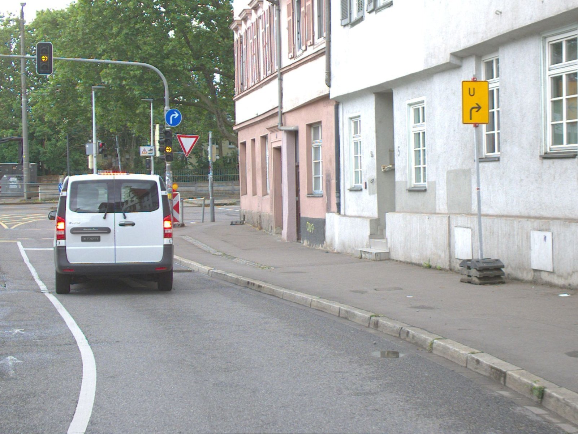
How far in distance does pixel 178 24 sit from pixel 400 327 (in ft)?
199

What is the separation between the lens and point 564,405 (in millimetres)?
8510

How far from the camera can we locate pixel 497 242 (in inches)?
753

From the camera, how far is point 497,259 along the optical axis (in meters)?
19.0

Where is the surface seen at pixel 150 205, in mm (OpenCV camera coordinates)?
(-2381, -202, 21184)

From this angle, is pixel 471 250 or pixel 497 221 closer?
pixel 497 221

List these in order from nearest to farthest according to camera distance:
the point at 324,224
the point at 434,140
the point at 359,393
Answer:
the point at 359,393
the point at 434,140
the point at 324,224

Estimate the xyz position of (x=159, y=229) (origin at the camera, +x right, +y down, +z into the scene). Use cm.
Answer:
(-197, 18, 1883)

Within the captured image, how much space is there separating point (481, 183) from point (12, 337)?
8.99 metres

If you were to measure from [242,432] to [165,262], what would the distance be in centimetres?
1095

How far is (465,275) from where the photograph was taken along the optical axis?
2054 cm

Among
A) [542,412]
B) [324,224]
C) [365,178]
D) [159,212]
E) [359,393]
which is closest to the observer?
[542,412]

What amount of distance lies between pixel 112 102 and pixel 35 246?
116 ft

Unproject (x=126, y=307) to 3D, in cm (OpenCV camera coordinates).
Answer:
(-224, 125, 1710)

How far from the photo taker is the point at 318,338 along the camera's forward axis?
13.5 metres

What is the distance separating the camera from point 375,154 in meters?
26.7

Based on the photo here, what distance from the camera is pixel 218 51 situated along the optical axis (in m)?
67.9

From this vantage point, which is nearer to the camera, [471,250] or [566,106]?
[566,106]

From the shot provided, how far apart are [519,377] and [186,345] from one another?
413 cm

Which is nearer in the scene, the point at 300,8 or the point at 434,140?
the point at 434,140

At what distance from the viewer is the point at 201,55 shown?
225ft

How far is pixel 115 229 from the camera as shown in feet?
61.4

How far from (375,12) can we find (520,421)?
59.3 ft
